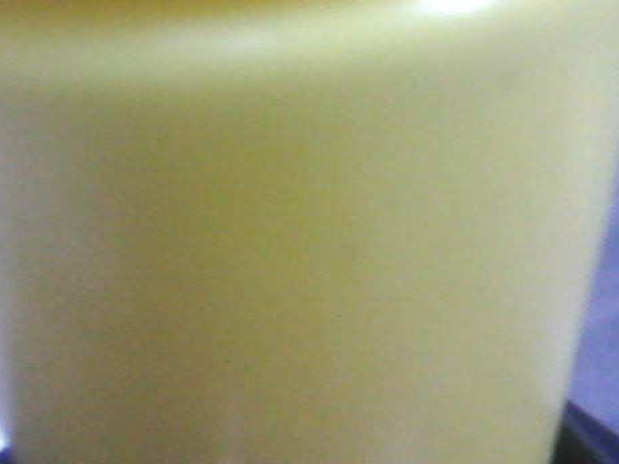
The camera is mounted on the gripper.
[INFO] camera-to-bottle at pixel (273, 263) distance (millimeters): 56
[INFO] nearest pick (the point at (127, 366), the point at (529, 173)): point at (127, 366)
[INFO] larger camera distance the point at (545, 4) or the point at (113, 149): point at (545, 4)
